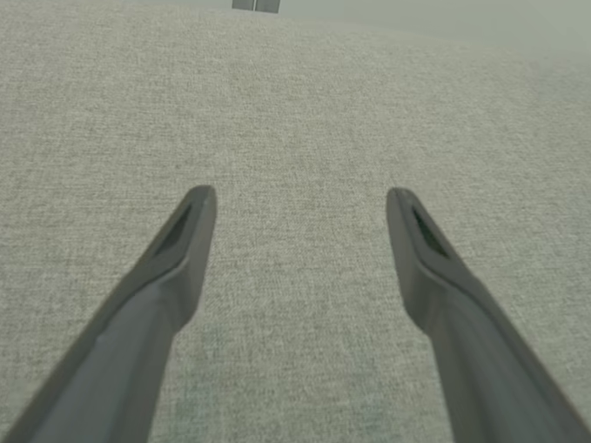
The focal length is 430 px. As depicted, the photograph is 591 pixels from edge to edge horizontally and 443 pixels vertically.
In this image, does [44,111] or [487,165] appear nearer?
[44,111]

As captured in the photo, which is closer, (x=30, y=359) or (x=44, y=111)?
(x=30, y=359)

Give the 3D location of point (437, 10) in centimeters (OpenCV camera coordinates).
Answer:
(23.9, -35.3, 67.8)

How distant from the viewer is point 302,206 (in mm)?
183

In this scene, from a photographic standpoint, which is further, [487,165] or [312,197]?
[487,165]

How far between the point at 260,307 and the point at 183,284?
0.233ft

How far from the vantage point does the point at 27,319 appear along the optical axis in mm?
132

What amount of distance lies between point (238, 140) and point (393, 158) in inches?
3.13

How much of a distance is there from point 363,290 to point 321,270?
17 millimetres

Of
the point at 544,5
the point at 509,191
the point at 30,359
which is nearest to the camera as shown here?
the point at 30,359

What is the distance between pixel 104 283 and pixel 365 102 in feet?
0.575

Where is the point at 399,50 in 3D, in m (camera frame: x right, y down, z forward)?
(0.083, -0.134, 0.322)

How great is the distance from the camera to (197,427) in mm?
125

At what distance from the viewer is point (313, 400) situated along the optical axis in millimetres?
136

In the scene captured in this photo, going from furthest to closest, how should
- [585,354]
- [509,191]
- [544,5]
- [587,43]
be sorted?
[587,43]
[544,5]
[509,191]
[585,354]

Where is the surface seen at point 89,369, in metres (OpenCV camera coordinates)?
(-0.030, 0.021, 0.063)

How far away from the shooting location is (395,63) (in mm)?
300

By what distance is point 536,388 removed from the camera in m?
0.062

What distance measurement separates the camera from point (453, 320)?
0.074 m

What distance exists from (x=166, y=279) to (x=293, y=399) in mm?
75

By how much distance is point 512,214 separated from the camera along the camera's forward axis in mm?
206

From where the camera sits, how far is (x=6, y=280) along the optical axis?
0.453ft

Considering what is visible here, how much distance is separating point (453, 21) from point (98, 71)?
66.3 centimetres
